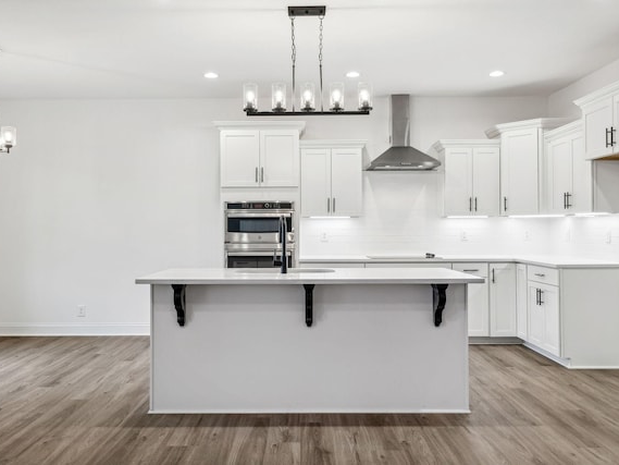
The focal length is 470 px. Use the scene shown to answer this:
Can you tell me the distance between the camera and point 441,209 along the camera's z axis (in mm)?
5642

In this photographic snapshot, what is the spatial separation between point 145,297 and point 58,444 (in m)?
3.02

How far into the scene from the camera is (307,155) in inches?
211

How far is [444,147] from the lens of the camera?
5434 mm

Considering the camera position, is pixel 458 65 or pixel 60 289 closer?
pixel 458 65

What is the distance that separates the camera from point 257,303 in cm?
322

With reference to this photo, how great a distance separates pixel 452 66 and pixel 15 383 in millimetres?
4851

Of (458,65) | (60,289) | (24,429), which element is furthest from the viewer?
(60,289)

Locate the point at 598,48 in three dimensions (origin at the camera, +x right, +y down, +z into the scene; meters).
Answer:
(2.56, -1.63, 4.24)

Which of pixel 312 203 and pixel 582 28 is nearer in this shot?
pixel 582 28

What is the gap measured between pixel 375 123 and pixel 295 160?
1203mm

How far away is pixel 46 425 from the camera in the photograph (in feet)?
9.82

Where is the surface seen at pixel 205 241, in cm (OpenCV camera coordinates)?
(-126, 11, 567)

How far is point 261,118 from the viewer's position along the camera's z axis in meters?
5.41

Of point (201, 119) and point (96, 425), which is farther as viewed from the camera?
point (201, 119)

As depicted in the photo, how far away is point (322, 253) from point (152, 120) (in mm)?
2630

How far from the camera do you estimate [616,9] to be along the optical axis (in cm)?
347

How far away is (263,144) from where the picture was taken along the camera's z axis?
5.25 metres

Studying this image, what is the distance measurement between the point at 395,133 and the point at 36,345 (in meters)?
4.72

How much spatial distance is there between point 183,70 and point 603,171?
4056 mm

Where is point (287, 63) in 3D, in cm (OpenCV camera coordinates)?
(-21, -163, 455)

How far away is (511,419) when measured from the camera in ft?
10.2

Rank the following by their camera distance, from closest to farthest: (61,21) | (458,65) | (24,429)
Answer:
(24,429) < (61,21) < (458,65)
